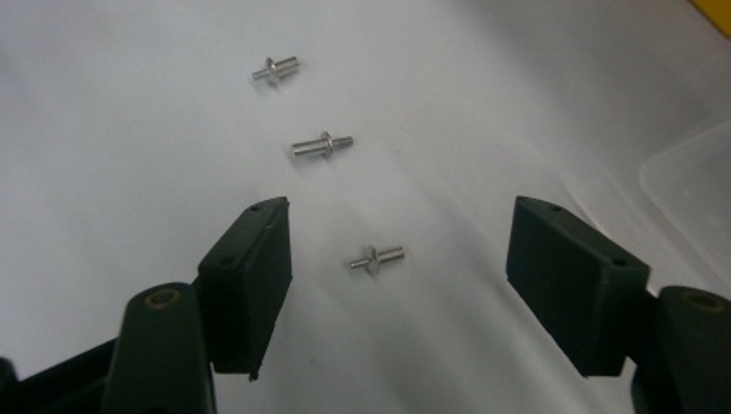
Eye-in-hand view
Query: Is pixel (609, 81) further back in the scene than pixel (461, 364)? Answer yes or no.
Result: Yes.
Query: Please tell me the depth of pixel (659, 269) as seen from the camera. Measure in mm. Reply in plain English.
Result: About 119 mm.
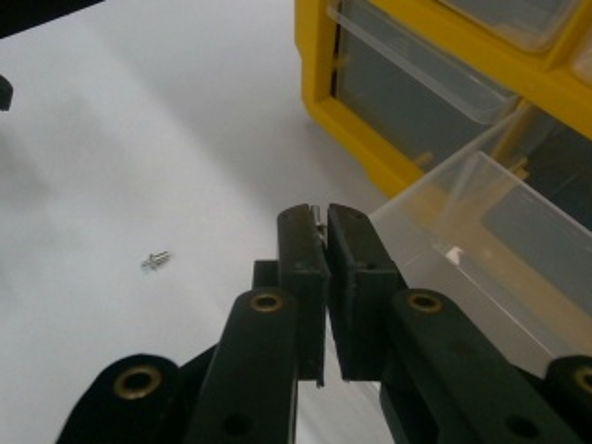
Query: Is pixel (378, 417) further back in the scene than pixel (147, 76)? Answer yes or no.
Result: No.
Query: Please tell me the depth of pixel (283, 89) as seen from the camera. Measure in mm. Reply in plain English.
Result: About 323 mm.
